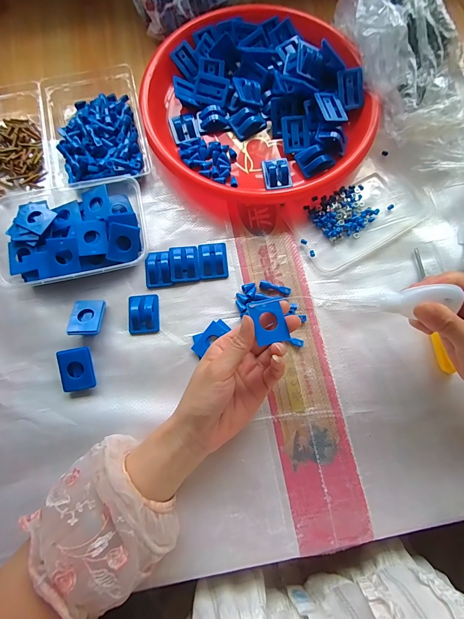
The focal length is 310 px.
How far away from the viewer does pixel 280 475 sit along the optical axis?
12.65 inches

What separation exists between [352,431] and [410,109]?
388 mm

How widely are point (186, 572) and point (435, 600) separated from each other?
218 millimetres

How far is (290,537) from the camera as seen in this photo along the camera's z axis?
0.306 meters

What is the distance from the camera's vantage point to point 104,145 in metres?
0.393

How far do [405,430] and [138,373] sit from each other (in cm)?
29.4

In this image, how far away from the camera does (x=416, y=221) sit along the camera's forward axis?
0.389 metres

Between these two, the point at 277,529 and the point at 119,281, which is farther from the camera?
the point at 119,281

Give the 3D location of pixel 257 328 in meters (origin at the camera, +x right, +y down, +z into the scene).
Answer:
(0.023, 0.017, 0.280)

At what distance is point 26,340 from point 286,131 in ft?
1.324

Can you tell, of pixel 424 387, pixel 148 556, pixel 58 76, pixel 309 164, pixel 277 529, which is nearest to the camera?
pixel 148 556

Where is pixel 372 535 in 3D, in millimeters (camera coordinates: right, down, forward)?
(139, 222, 307)

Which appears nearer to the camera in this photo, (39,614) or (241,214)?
(39,614)

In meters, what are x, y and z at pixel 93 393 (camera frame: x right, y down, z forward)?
(-0.150, 0.090, 0.338)

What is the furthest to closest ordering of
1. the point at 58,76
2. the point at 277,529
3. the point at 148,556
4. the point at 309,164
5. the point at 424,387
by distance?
the point at 58,76 > the point at 309,164 > the point at 424,387 > the point at 277,529 > the point at 148,556

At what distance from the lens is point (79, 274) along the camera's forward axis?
338mm

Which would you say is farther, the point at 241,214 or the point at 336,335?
the point at 241,214

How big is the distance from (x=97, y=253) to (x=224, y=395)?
216 mm

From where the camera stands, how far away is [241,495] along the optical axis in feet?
1.037

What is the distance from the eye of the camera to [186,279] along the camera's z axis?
0.370 meters

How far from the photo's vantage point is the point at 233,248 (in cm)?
38.5

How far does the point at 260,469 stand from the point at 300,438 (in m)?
0.052

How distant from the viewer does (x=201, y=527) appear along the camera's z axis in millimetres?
308
